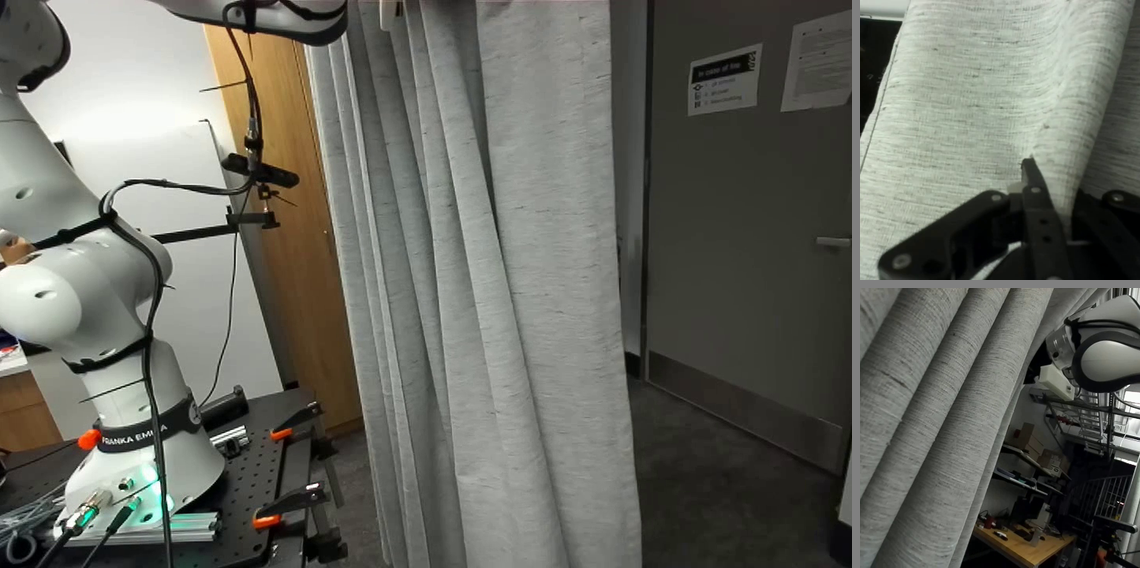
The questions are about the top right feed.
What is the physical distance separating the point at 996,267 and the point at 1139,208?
0.206ft

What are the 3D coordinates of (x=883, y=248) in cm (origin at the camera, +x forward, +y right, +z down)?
(16.1, -6.7, 6.3)

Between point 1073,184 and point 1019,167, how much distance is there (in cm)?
4.9

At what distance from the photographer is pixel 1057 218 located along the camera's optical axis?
10.1 cm

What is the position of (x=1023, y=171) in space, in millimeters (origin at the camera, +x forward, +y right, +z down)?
(155, 12, 17)

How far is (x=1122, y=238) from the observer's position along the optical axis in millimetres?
91

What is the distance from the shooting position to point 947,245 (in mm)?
92

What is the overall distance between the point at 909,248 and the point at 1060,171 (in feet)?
0.245

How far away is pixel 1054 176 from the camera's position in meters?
0.133

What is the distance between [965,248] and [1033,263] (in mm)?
33

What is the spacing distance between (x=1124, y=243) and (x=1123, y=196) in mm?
37

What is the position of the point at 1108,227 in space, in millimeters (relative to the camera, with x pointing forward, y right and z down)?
(97, 36, 29)

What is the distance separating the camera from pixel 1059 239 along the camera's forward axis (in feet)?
0.296

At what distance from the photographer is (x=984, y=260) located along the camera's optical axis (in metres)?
0.116

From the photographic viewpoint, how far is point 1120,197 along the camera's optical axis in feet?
0.398

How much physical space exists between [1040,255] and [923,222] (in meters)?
0.104

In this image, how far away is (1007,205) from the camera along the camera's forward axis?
0.398 ft

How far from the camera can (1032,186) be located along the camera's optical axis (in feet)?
0.427
